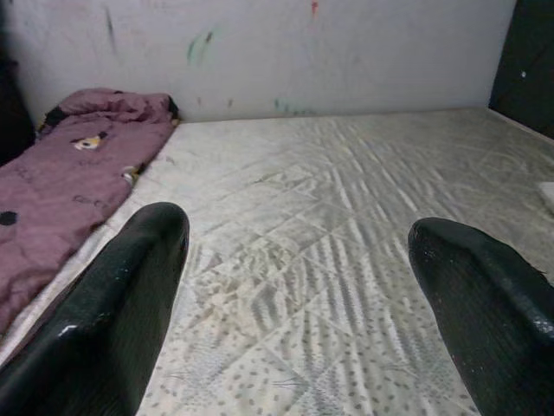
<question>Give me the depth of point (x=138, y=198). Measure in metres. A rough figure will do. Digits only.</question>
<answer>0.89</answer>
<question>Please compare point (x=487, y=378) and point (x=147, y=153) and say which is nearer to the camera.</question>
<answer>point (x=487, y=378)</answer>
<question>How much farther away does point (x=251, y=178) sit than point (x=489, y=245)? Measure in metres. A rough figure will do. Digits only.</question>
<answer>0.88</answer>
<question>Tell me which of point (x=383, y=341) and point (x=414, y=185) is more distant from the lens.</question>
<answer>point (x=414, y=185)</answer>
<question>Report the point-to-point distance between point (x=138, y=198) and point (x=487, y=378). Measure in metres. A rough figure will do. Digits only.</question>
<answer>0.91</answer>
